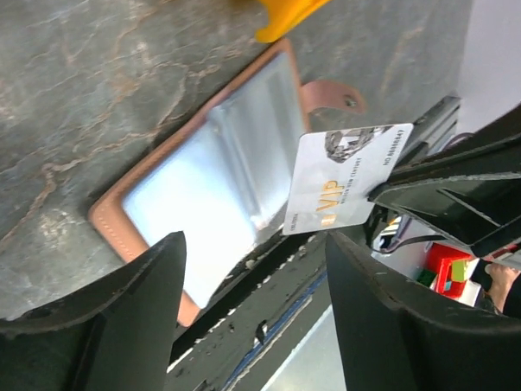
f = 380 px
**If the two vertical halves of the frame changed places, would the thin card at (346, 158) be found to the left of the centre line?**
Yes.

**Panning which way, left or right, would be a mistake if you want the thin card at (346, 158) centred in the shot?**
Left.

